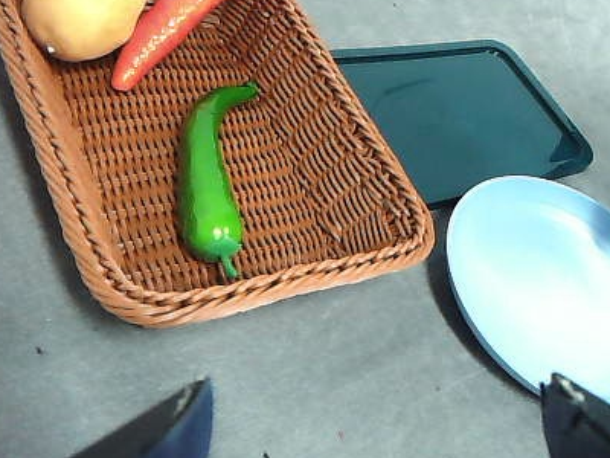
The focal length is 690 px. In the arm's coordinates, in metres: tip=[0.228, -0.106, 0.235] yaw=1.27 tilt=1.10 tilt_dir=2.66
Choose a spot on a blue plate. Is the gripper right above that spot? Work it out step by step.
Blue plate: pixel (568, 292)
Spot straight below the gripper: below the image
Gap right in the image ≈ 0.226 m
Gap up in the image ≈ 0.249 m
Image right, in the arm's axes = (cos(yaw), sin(yaw)) = (cos(1.27), sin(1.27)) = (0.296, 0.955)
Image up, in the arm's axes = (-sin(yaw), cos(yaw)) = (-0.955, 0.296)
Move = gap right × image right + gap up × image up = 0.226 × (0.296, 0.955) + 0.249 × (-0.955, 0.296) = (-0.171, 0.290) m
New position = tip + move = (0.228, -0.106) + (-0.171, 0.290) = (0.057, 0.184) m
Distance to move = √((-0.171)² + 0.290²) = 0.337 m
Lined up (within 0.02 m)? 0.337 ≥ 0.02, so no
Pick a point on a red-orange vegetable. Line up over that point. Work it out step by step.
Red-orange vegetable: pixel (182, 3)
Spot straight below the gripper: below the image
Gap right in the image ≈ -0.082 m
Gap up in the image ≈ 0.352 m
Image right, in the arm's axes = (cos(yaw), sin(yaw)) = (cos(1.27), sin(1.27)) = (0.296, 0.955)
Image up, in the arm's axes = (-sin(yaw), cos(yaw)) = (-0.955, 0.296)
Move = gap right × image right + gap up × image up = -0.082 × (0.296, 0.955) + 0.352 × (-0.955, 0.296) = (-0.360, 0.026) m
New position = tip + move = (0.228, -0.106) + (-0.360, 0.026) = (-0.132, -0.080) m
Distance to move = √((-0.360)² + 0.026²) = 0.361 m
Lined up to begin with (within 0.02 m)? 0.361 ≥ 0.02, so no
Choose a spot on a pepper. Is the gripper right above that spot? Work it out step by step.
Pepper: pixel (206, 177)
Spot straight below the gripper: below the image
Gap right in the image ≈ -0.043 m
Gap up in the image ≈ 0.222 m
Image right, in the arm's axes = (cos(yaw), sin(yaw)) = (cos(1.27), sin(1.27)) = (0.296, 0.955)
Image up, in the arm's axes = (-sin(yaw), cos(yaw)) = (-0.955, 0.296)
Move = gap right × image right + gap up × image up = -0.043 × (0.296, 0.955) + 0.222 × (-0.955, 0.296) = (-0.225, 0.025) m
New position = tip + move = (0.228, -0.106) + (-0.225, 0.025) = (0.003, -0.081) m
Distance to move = √((-0.225)² + 0.025²) = 0.226 m
Lined up (within 0.02 m)? 0.226 ≥ 0.02, so no
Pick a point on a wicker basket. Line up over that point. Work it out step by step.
Wicker basket: pixel (51, 119)
Spot straight below the gripper: below the image
Gap right in the image ≈ -0.121 m
Gap up in the image ≈ 0.213 m
Image right, in the arm's axes = (cos(yaw), sin(yaw)) = (cos(1.27), sin(1.27)) = (0.296, 0.955)
Image up, in the arm's axes = (-sin(yaw), cos(yaw)) = (-0.955, 0.296)
Move = gap right × image right + gap up × image up = -0.121 × (0.296, 0.955) + 0.213 × (-0.955, 0.296) = (-0.239, -0.053) m
New position = tip + move = (0.228, -0.106) + (-0.239, -0.053) = (-0.011, -0.159) m
Distance to move = √((-0.239)² + (-0.053)²) = 0.245 m
Lined up to begin with (within 0.02 m)? 0.245 ≥ 0.02, so no
